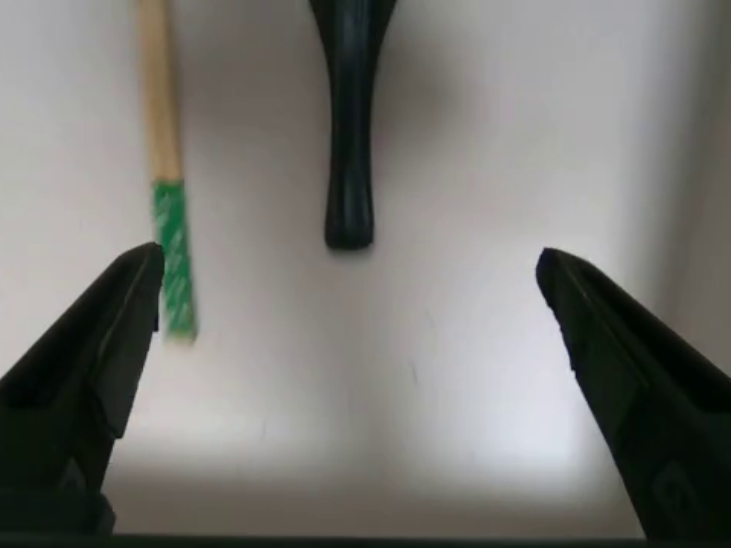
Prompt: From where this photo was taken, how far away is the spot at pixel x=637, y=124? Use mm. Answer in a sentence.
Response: Relative to the camera, the spot at pixel x=637, y=124 sits at a depth of 204mm.

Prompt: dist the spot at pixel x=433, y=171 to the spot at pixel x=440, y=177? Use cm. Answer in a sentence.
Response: The direct distance between the spot at pixel x=433, y=171 and the spot at pixel x=440, y=177 works out to 0.4cm.

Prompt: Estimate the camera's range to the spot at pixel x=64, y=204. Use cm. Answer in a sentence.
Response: The distance between the lens and the spot at pixel x=64, y=204 is 20.8cm.

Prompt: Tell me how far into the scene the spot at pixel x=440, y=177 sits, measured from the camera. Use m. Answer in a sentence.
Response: Along the camera's viewing axis, the spot at pixel x=440, y=177 is 0.208m out.

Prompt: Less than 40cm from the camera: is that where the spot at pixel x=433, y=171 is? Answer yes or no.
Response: Yes

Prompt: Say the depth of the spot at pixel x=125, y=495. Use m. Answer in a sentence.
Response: The camera sees the spot at pixel x=125, y=495 at a depth of 0.251m.

